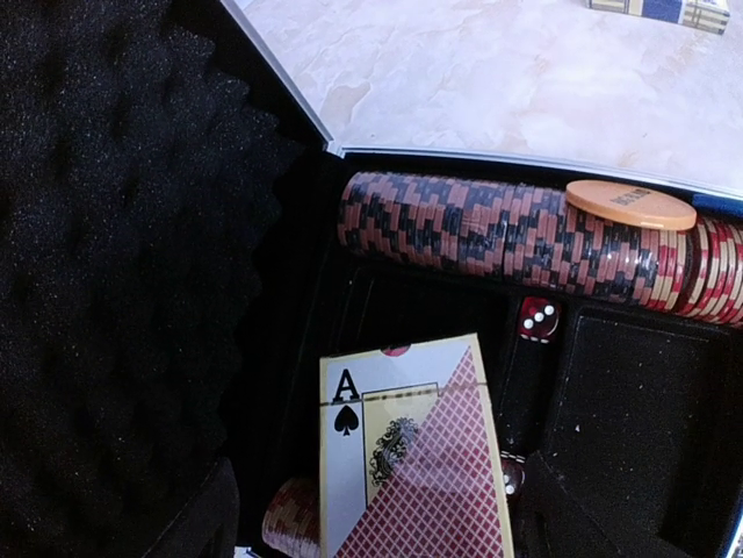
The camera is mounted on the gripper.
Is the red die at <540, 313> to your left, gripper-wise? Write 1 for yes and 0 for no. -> 0
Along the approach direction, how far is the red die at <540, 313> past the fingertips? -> about 7 cm
